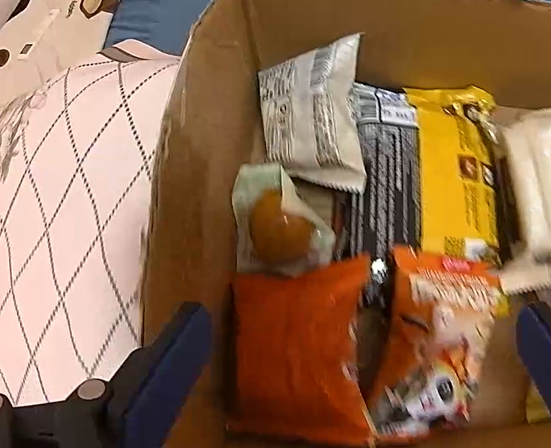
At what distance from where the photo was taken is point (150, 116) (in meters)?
0.30

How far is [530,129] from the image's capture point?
0.674ft

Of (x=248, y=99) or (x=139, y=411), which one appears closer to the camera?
(x=139, y=411)

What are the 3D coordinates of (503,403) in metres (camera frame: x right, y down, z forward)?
(0.139, 0.120, 0.210)

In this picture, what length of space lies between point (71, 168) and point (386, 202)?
0.835 ft

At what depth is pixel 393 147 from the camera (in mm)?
228

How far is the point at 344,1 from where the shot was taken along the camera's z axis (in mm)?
199

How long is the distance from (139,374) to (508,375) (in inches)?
9.06

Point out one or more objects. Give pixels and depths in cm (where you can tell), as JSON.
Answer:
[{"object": "white diamond-pattern cloth", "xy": [31, 218], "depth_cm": 31.1}, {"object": "orange bag", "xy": [294, 356], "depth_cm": 18.8}, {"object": "open cardboard box", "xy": [202, 165], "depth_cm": 20.2}, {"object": "pale wafer pack", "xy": [548, 185], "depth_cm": 19.3}, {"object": "clear wrapper", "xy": [278, 227]}]

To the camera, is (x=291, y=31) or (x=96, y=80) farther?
(x=96, y=80)

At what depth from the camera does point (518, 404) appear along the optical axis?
0.21m

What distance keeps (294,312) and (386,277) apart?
0.05m

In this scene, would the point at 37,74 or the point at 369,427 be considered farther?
the point at 37,74

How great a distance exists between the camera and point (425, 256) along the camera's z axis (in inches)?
7.78

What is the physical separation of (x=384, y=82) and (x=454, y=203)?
0.10 metres

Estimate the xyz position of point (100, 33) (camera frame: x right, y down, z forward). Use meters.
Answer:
(-0.463, -0.451, 0.860)

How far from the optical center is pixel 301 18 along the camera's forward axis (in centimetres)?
21.4

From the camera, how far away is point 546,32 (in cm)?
18.7
